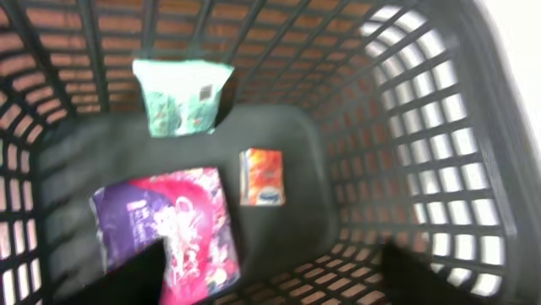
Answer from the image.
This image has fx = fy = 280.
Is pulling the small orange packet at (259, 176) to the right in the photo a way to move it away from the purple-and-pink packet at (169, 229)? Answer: yes
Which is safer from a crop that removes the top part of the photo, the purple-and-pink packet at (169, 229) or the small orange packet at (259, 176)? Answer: the purple-and-pink packet
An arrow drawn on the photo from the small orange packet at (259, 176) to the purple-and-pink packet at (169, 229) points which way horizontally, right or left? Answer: left
